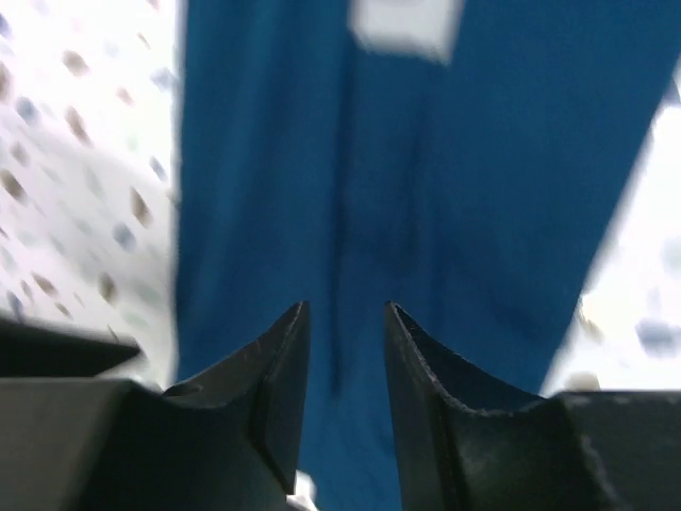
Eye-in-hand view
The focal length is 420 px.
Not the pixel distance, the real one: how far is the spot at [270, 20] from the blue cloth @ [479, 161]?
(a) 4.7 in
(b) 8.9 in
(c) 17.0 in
(a) 4.7 in
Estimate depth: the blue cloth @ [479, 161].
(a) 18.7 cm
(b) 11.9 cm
(a) 18.7 cm
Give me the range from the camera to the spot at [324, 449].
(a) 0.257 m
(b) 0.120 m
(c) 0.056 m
(a) 0.257 m
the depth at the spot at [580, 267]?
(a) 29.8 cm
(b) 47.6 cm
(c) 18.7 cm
(c) 18.7 cm
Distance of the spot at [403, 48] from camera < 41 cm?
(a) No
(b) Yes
(b) Yes
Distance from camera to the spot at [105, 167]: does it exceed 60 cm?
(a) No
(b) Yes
(a) No
